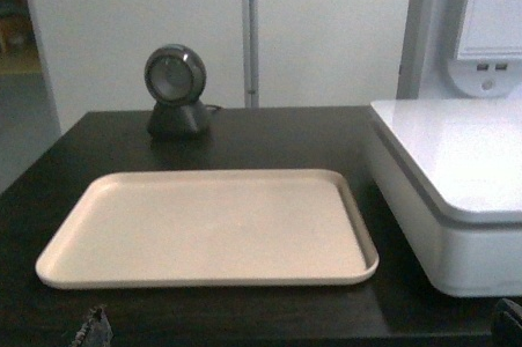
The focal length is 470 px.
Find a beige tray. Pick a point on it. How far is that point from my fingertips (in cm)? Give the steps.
Where the fingertips would meet: at (297, 331), depth ≈ 10.0 cm
Beige tray: at (182, 227), depth ≈ 48.5 cm
Ahead = object depth − fingertip depth = 48.5 − 10.0 = 38.5 cm
Right of the fingertips ≈ -8.6 cm
Down from the fingertips ≈ -2.2 cm
Distance = √(ahead² + right² + down²) = √(38.5² + (-8.6)² + (-2.2)²) = 39.5 cm
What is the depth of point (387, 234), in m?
0.46
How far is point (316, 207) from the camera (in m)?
0.51
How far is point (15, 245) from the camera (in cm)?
46.3
